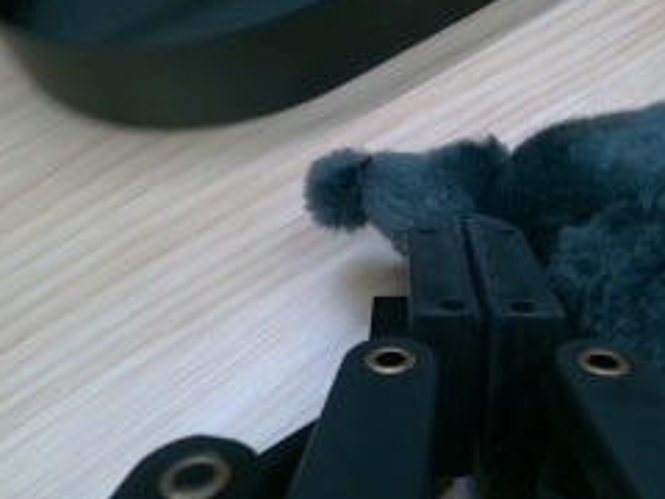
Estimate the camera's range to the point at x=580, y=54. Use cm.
16.6 cm
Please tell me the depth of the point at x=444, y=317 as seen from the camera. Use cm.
7.5 cm
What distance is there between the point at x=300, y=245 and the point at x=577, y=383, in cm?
9.3 cm
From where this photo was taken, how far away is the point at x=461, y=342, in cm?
7.5 cm
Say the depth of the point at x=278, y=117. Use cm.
17.4 cm
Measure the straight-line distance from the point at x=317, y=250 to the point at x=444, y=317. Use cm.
7.5 cm
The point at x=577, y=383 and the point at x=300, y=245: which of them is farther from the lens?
The point at x=300, y=245
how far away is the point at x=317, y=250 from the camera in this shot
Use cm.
14.7 cm
